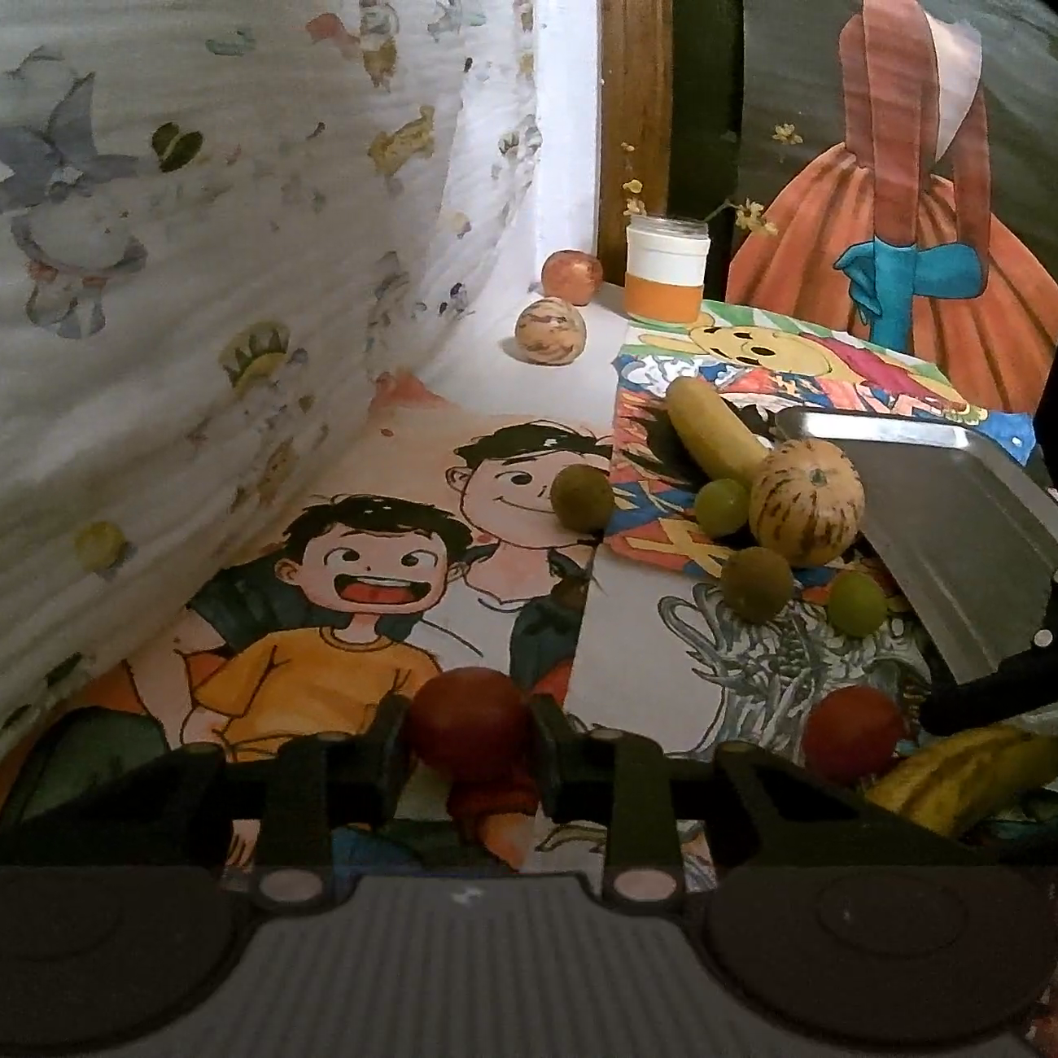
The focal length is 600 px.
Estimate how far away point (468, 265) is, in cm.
35.3
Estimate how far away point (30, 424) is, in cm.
10.7
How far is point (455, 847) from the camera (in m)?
0.141
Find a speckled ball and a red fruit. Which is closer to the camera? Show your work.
Speckled ball: at (550, 328), depth ≈ 40.6 cm
Red fruit: at (469, 718), depth ≈ 13.3 cm
Compare the depths: 13.3 < 40.6
Answer: red fruit
